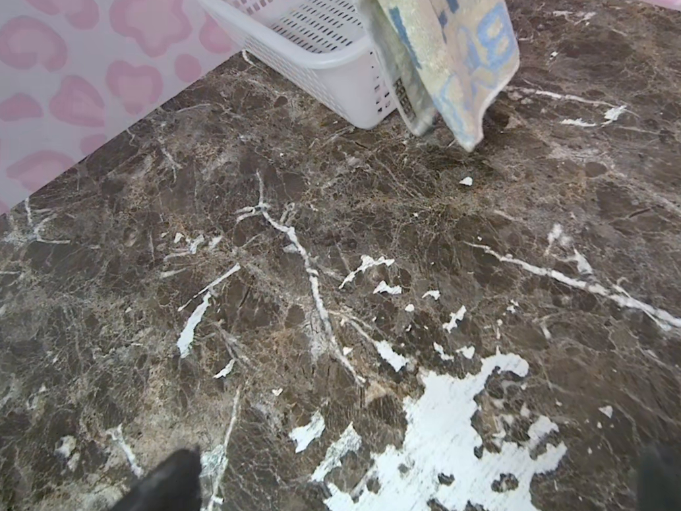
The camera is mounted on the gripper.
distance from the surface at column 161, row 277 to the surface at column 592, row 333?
~341mm
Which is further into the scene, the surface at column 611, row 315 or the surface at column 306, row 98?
The surface at column 306, row 98
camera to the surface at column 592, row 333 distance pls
~263mm
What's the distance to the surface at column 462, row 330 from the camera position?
~294mm
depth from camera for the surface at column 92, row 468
~339mm
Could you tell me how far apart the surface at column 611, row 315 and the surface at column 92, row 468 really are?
~354mm
